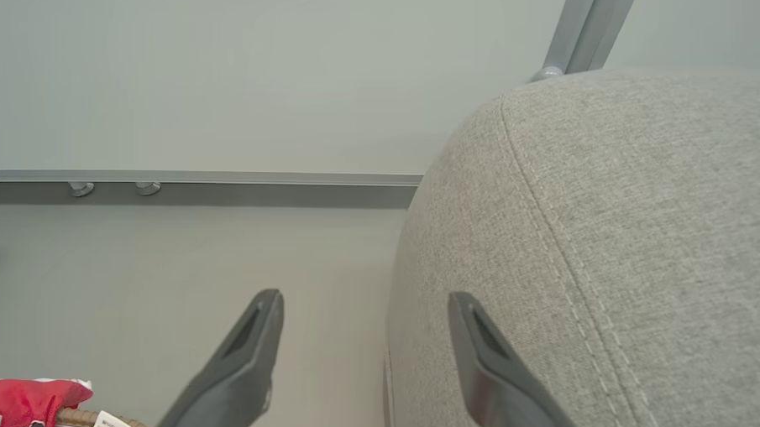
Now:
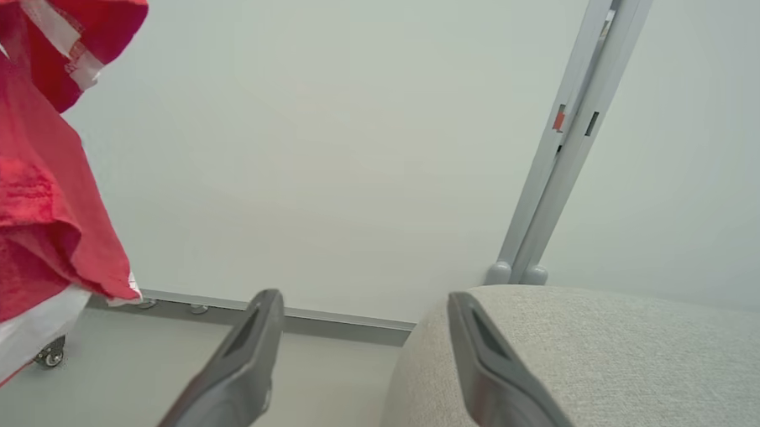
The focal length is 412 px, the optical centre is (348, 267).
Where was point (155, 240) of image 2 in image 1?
[49, 97]
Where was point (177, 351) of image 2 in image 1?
[124, 246]
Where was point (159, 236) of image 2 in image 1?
[52, 90]
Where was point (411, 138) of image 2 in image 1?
out of view
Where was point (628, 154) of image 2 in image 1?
out of view
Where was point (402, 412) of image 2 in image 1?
[417, 312]
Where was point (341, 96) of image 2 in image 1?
out of view
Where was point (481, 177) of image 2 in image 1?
out of view
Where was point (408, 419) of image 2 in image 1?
[428, 327]
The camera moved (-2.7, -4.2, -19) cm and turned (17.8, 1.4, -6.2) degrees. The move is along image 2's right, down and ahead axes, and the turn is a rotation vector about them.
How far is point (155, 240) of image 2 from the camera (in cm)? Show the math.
Match in image 1: (49, 97)
Lens distortion: too large to triangulate
Depth ≈ 73.1 cm
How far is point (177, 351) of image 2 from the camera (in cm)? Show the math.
Match in image 1: (124, 246)
Lens distortion: small
Without the rotation = (124, 246) rotated by (-17.8, -1.4, 6.2) degrees = (102, 351)
Parallax in x = 102 − 177 = -75 px
Pixels from centre = 102 − 348 = -246 px
Depth = (focal length × move right − pixels from centre × move ahead) / parallax = (412 × (-2.7) − (-246) × (-19)) / (-75) = (-1112.4 − 4674) / (-75) = -5786.4 / (-75) = 77.2 cm
